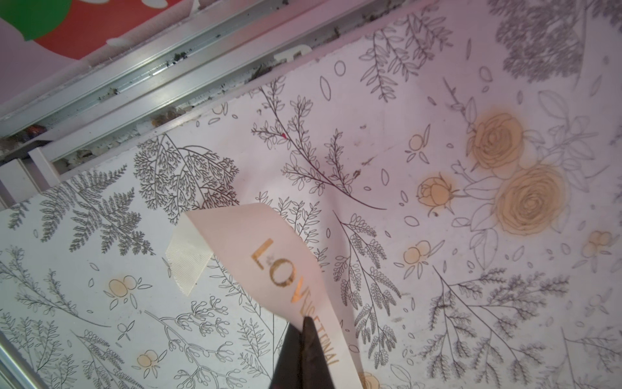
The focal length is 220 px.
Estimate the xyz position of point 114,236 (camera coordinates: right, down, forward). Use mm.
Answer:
(-118, 19, 137)

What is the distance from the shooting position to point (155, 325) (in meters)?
0.153

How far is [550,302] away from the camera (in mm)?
143

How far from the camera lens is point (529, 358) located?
154mm

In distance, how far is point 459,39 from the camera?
0.108 meters

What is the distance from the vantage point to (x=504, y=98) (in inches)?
4.48

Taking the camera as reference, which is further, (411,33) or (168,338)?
(168,338)

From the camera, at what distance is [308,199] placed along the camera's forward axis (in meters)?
0.129

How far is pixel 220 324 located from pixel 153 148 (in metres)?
0.115

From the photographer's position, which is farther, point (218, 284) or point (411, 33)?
point (218, 284)

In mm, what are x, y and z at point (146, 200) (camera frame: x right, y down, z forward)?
(-94, -2, 131)

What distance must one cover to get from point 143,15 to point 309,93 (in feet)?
0.383

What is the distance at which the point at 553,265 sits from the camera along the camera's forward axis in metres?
0.136

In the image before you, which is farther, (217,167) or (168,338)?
(168,338)

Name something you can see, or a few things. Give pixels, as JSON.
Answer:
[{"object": "ribbon", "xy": [251, 248]}]

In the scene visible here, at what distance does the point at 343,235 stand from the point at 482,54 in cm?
11.3

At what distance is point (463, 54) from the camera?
0.359ft

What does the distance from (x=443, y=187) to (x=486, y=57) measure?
0.208 feet
